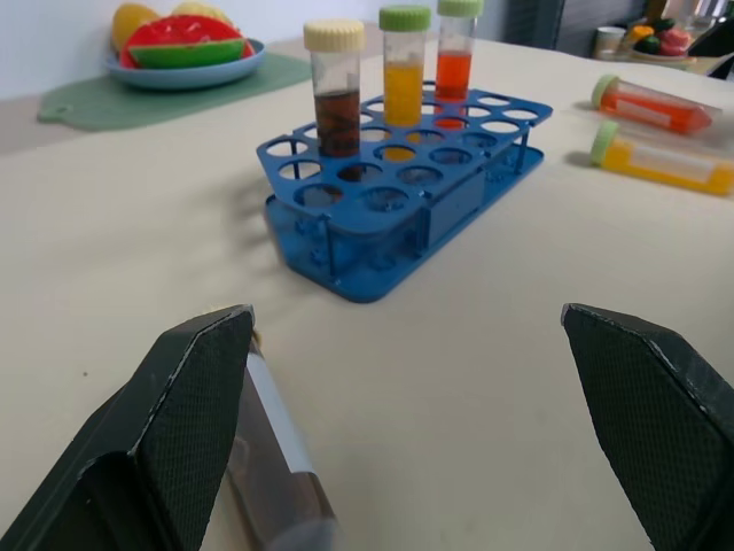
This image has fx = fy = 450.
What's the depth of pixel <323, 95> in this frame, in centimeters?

around 26.7 centimeters

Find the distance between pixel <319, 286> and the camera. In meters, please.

around 0.256 meters

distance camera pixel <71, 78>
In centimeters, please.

around 56.9 centimeters

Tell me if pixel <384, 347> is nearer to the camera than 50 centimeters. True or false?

true

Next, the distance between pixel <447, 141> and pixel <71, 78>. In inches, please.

around 20.8 inches

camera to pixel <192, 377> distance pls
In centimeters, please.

around 7.1 centimeters

